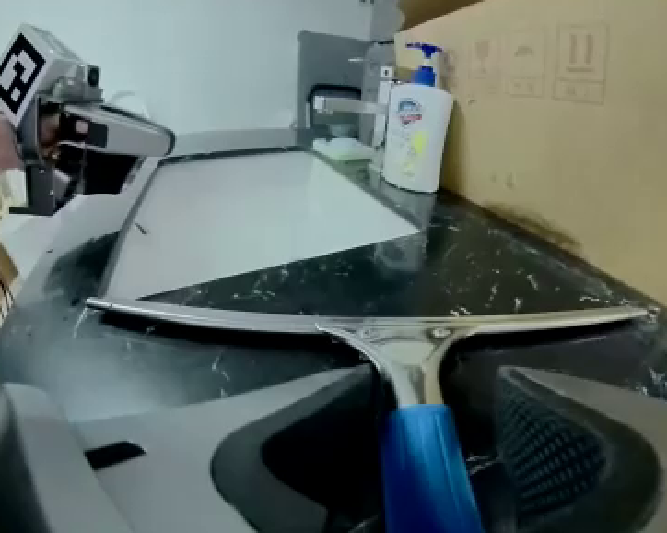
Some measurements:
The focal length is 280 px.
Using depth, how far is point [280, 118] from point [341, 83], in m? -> 0.59
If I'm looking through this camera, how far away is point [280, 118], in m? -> 2.22
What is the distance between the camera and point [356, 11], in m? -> 1.92
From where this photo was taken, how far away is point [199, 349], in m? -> 0.16
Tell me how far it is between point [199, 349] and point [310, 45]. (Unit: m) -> 2.45
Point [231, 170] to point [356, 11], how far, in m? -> 2.52
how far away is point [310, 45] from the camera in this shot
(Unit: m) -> 1.86
